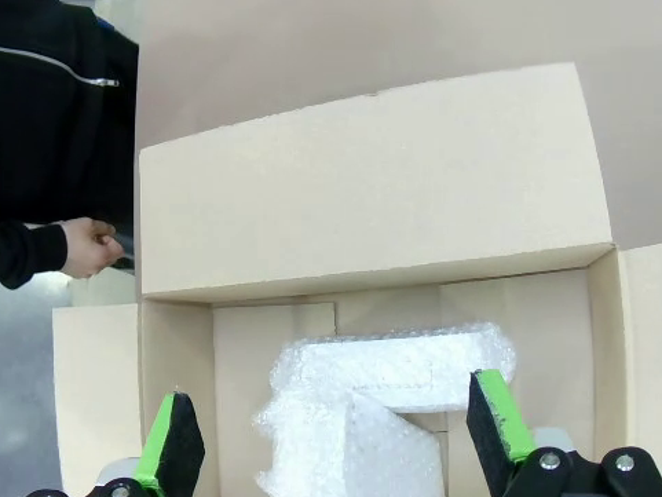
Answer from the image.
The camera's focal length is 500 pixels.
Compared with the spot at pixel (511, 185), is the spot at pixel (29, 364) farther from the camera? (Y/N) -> Y.
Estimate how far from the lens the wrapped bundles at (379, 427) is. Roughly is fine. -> The camera is 30 cm from the wrapped bundles at (379, 427).
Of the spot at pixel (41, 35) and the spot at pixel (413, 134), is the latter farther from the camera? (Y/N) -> N.
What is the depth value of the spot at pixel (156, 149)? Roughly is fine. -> Maybe 38 cm.
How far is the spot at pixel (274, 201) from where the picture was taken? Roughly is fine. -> Approximately 34 cm.
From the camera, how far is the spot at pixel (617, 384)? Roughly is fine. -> That's 29 cm.
